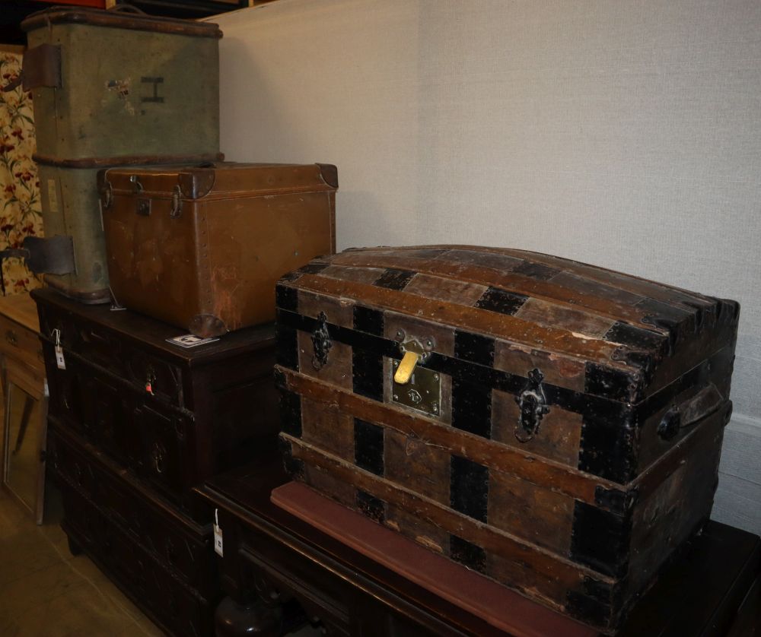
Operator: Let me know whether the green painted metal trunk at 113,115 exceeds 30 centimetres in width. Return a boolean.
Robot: True
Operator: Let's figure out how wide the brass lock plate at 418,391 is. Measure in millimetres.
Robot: The width across the brass lock plate at 418,391 works out to 98 millimetres.
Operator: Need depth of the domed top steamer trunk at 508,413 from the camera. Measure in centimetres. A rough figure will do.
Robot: The range from the camera to the domed top steamer trunk at 508,413 is 155 centimetres.
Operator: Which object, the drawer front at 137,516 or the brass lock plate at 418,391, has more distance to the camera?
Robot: Of the drawer front at 137,516 and the brass lock plate at 418,391, the one sitting further away is the drawer front.
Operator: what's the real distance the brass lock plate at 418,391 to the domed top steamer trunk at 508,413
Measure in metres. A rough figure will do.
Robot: The straight-line distance between the brass lock plate at 418,391 and the domed top steamer trunk at 508,413 is 0.17 metres.
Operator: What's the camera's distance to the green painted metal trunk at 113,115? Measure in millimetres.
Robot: Relative to the camera, the green painted metal trunk at 113,115 sits at a depth of 2386 millimetres.
